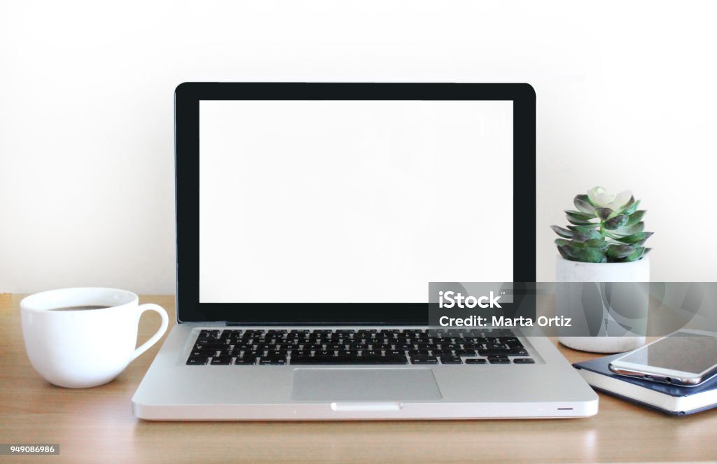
- What's the range from the camera to the laptop screen bezel?
Options: 0.850 meters | 0.550 meters
- 0.850 meters
- I'd like the distance from the camera to the keyboard.
Options: 1.515 meters | 0.774 meters
- 0.774 meters
- Give me the range from the camera to the white ceramic pot.
Options: 0.430 meters | 0.227 meters | 0.817 meters
- 0.817 meters
- What distance is the white ceramic mug from the camera at?
Options: 1.376 meters | 0.354 meters | 0.698 meters
- 0.698 meters
- Depth estimate for the spacebar key seen at (351, 360), please.
Options: 1.592 meters | 0.752 meters | 1.094 meters | 0.517 meters
- 0.752 meters
- Quick check: how far is the keyboard seen at (358, 348) from the spacebar key seen at (351, 360)?
Options: 0.013 meters | 0.024 meters
- 0.024 meters
- Looking at this photo, what's the depth of the laptop?
Options: 0.857 meters | 3.485 meters | 1.728 meters | 7.030 meters
- 0.857 meters
